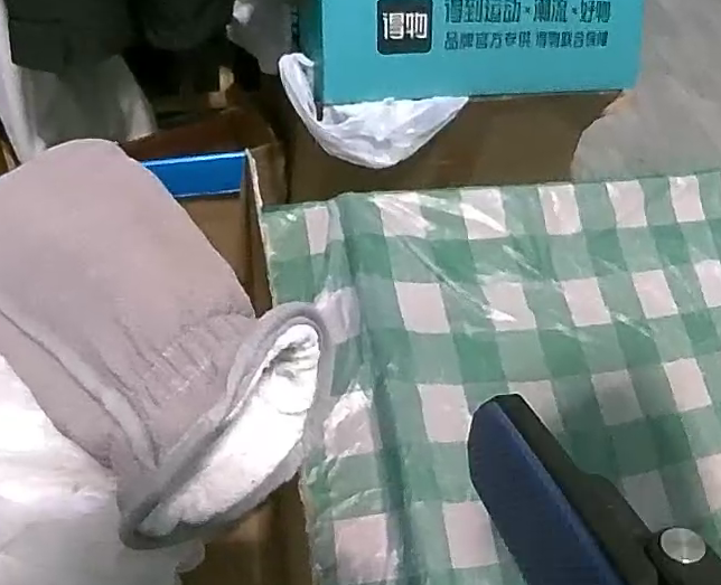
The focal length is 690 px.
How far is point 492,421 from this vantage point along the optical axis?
0.11m

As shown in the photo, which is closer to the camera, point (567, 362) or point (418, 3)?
point (567, 362)

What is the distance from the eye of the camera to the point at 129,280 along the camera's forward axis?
211 millimetres

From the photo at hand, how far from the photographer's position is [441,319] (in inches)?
16.08

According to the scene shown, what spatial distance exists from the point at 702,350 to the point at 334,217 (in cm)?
27.2

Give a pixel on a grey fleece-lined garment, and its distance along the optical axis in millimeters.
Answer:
[121,309], 207 millimeters

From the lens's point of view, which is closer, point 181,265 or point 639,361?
point 181,265

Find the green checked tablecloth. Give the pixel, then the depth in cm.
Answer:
[580,331], 42.6 cm

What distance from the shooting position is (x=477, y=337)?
40.7 centimetres

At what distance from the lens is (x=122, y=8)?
0.56m

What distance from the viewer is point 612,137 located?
1101mm

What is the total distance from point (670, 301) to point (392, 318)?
0.21 m

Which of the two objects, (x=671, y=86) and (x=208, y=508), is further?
(x=671, y=86)

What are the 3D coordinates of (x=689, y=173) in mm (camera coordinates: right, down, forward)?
(263, -81, 491)

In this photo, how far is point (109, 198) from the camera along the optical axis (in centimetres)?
25.0

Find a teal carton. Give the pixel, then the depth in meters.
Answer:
(479,29), 0.587 meters

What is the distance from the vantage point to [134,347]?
0.663 feet

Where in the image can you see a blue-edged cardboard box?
(278, 555)

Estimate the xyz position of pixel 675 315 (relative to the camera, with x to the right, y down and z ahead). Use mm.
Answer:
(222, 22, 445)

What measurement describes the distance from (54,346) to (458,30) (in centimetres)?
48.4

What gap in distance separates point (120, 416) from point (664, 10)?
1.58m
